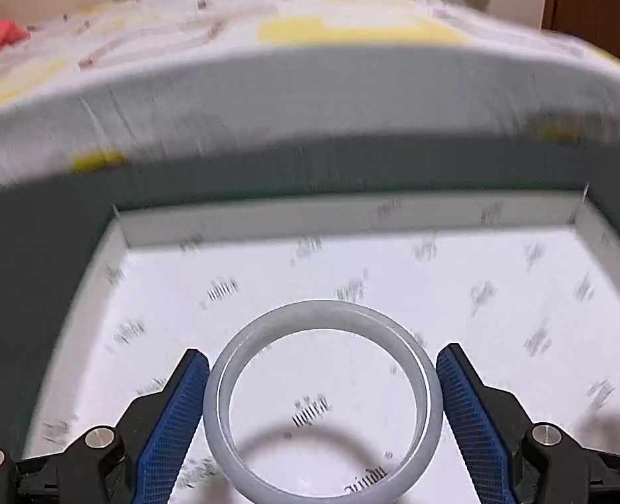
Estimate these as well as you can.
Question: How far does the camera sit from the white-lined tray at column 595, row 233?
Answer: 232mm

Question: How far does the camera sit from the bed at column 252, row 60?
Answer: 388mm

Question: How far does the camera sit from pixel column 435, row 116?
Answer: 418mm

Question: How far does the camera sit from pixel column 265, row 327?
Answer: 129mm

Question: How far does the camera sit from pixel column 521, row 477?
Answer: 62mm

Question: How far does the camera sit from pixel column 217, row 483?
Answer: 146mm

